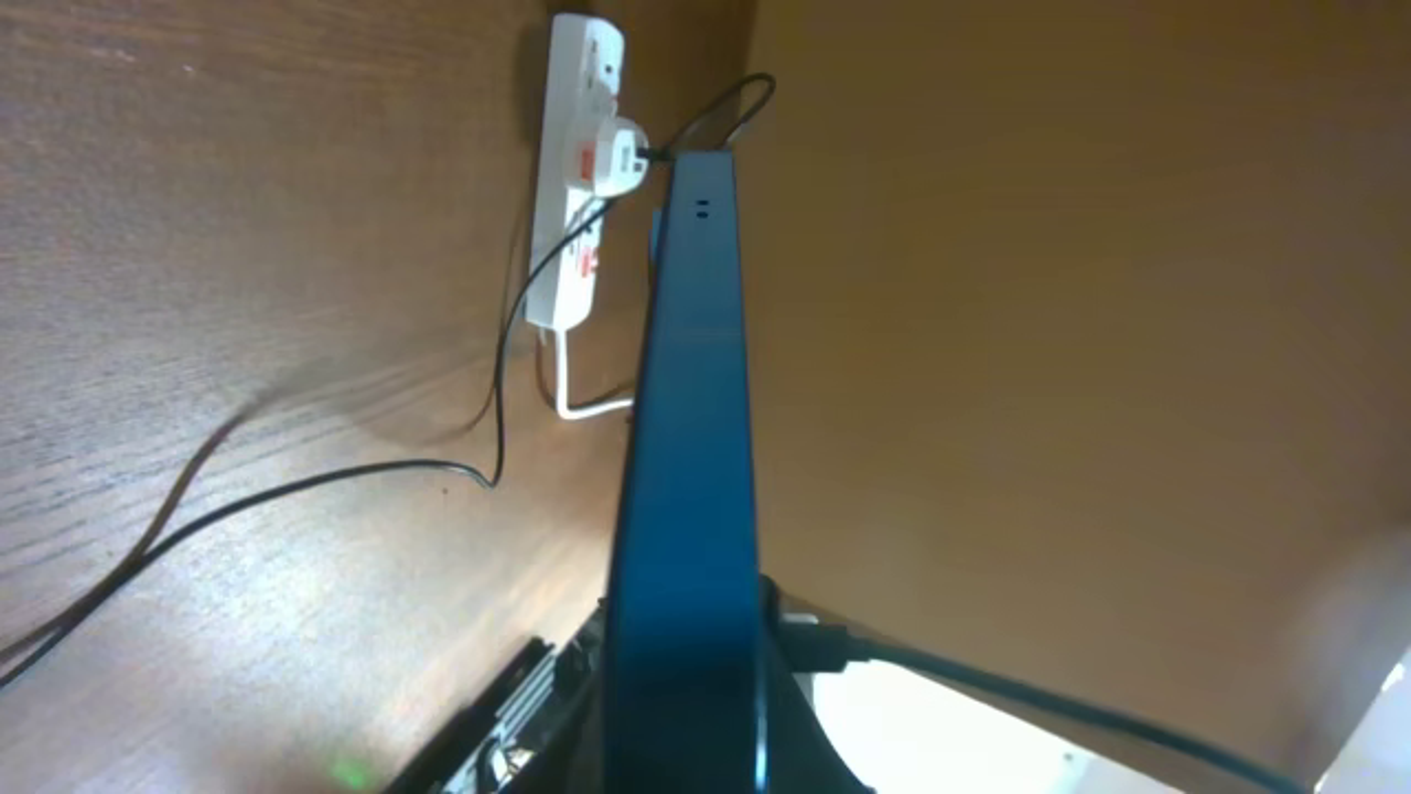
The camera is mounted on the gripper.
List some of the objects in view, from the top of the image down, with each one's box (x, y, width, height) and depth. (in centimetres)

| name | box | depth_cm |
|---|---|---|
| white power strip | [525, 13, 123, 406] | 45.0 |
| white power plug | [564, 115, 86, 83] | 45.2 |

